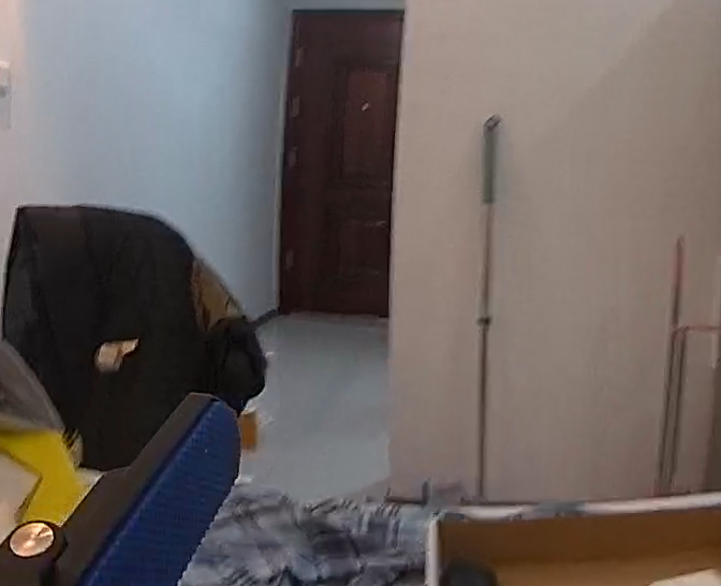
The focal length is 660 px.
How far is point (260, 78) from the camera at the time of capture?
13.464ft

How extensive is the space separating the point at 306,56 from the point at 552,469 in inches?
141.45

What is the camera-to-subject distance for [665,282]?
5.582 feet

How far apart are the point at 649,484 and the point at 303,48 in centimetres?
380.7

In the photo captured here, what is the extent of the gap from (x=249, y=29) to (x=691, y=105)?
293.5 centimetres

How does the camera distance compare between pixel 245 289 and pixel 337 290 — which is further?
pixel 337 290

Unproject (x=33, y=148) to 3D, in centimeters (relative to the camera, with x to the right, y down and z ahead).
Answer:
(-115.0, -44.2, 204.0)

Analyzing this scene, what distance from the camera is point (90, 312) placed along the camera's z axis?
1.47 metres

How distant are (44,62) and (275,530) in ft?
6.83

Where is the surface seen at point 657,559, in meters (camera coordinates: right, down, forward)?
(0.207, 0.206, 0.427)

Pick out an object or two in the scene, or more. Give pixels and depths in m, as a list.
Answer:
- open cardboard box (579, 530): 0.437 m

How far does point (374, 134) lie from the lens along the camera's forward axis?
4.47 meters

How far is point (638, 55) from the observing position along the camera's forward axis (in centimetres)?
163.3

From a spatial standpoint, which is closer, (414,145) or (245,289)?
(414,145)

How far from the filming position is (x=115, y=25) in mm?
2409

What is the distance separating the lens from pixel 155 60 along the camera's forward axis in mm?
2784

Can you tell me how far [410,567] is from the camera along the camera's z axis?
0.45 metres

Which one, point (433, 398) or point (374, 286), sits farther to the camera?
point (374, 286)
